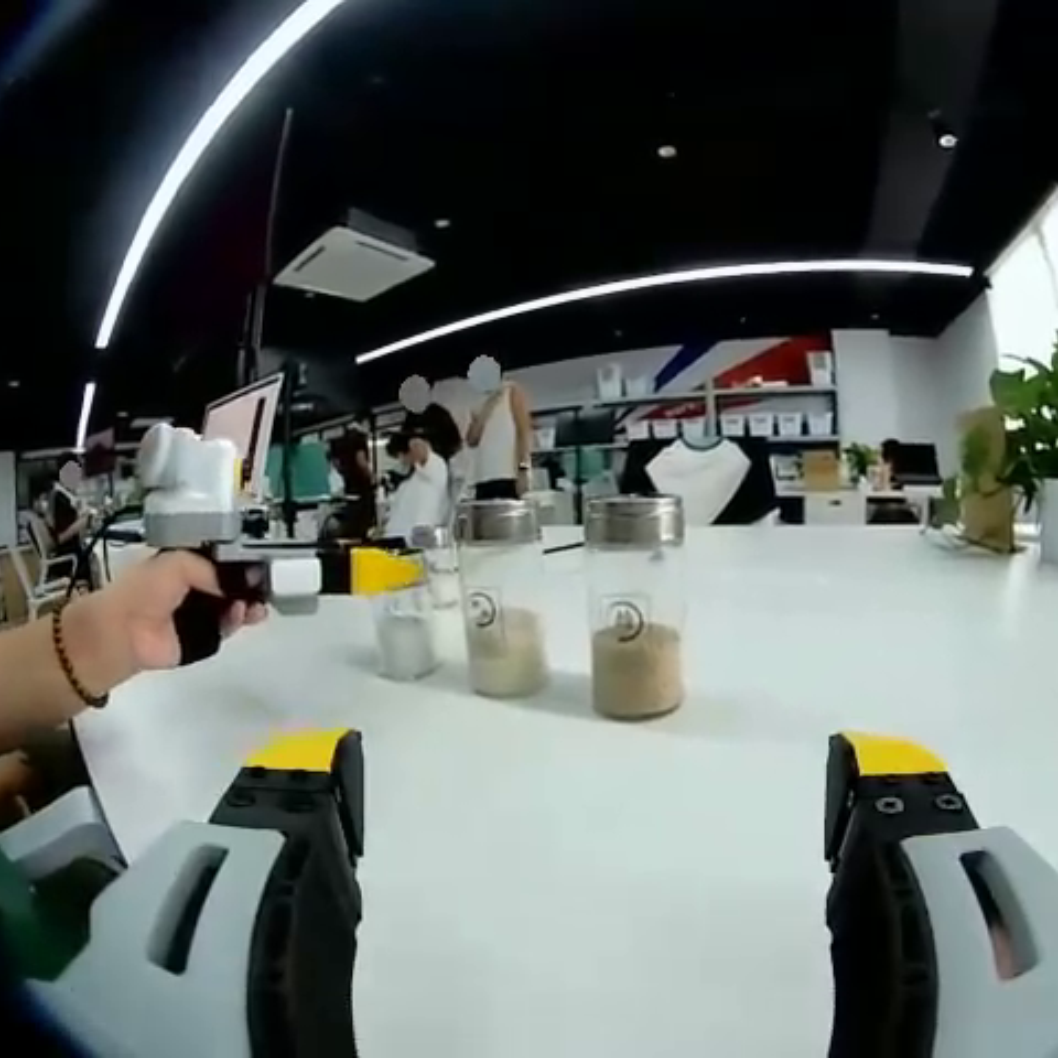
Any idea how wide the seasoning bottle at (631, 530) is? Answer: 50mm
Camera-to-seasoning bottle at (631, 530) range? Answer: 231mm
